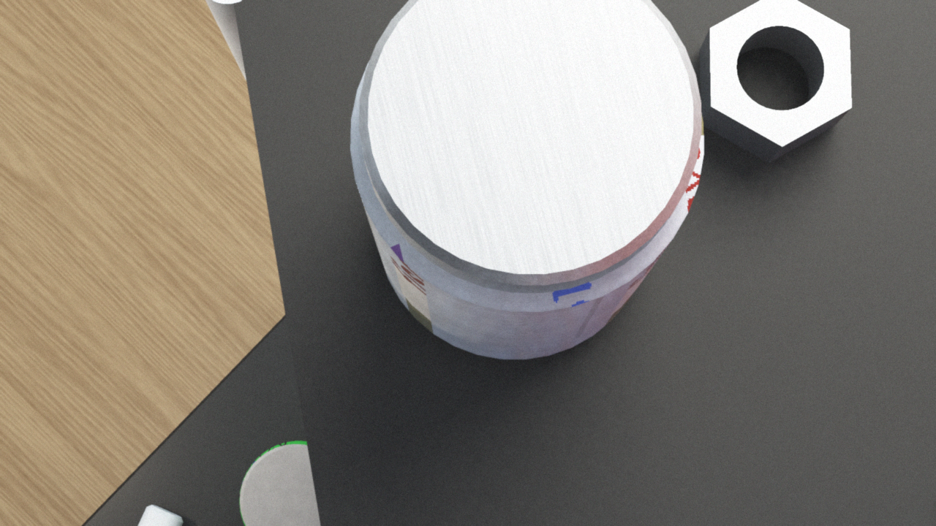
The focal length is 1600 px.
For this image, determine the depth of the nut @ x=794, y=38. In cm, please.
44.8 cm
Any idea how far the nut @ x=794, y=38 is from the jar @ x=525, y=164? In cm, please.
15.2 cm
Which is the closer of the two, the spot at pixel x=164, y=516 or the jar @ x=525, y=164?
the jar @ x=525, y=164
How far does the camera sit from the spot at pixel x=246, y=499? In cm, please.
91.7 cm
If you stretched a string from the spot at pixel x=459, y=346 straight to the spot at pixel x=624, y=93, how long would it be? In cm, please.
12.8 cm
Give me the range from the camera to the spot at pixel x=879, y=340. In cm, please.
44.8 cm
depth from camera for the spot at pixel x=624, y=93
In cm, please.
32.8 cm
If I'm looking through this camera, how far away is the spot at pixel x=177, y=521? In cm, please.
100.8 cm
